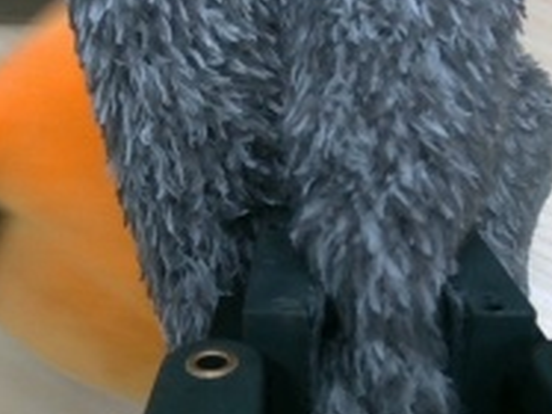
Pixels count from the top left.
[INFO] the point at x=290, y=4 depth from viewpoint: 9.2 centimeters
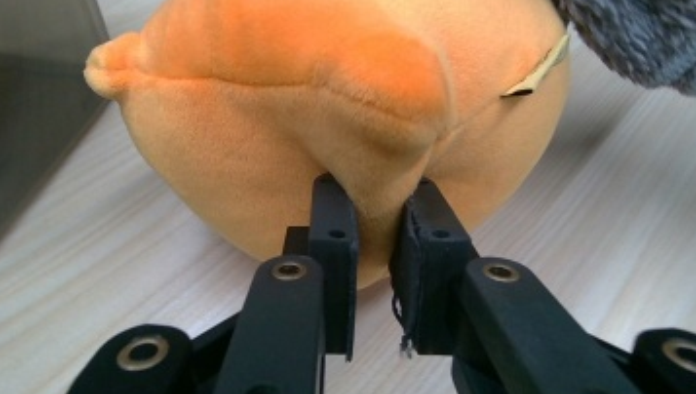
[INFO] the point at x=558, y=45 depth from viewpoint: 11.4 centimeters
